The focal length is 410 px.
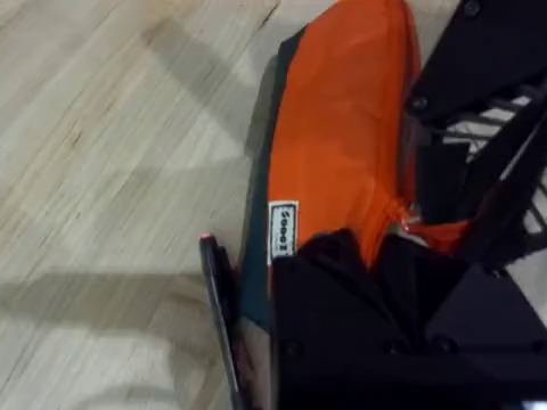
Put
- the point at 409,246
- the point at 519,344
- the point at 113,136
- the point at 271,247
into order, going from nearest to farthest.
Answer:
the point at 519,344 → the point at 409,246 → the point at 271,247 → the point at 113,136

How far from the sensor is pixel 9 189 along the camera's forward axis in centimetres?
24.2

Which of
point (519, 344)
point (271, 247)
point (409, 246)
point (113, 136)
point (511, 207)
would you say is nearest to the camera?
point (519, 344)

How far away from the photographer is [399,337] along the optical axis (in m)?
0.129

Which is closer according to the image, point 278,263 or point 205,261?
point 278,263

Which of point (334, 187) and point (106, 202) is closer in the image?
point (334, 187)

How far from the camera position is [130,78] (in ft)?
0.924

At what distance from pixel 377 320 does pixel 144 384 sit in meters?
0.162

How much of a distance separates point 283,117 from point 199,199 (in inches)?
3.43

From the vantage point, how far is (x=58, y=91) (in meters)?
0.266

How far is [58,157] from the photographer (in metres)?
0.255

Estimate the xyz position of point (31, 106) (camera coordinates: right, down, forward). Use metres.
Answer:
(-0.153, -0.062, 0.259)

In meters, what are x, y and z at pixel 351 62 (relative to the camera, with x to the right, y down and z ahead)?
(0.039, -0.071, 0.209)

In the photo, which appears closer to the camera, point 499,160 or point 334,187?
point 499,160

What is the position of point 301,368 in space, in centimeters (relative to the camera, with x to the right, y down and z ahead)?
(0.8, 4.7, 12.0)

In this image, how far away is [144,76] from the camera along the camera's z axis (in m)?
0.285

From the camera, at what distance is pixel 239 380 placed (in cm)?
24.4

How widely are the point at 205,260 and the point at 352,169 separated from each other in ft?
0.364

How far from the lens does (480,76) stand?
0.148 m

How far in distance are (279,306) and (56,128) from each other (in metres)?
0.201

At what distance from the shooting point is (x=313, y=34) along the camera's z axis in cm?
22.3

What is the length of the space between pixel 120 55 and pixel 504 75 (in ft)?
0.784

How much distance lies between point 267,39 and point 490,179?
21.8 centimetres
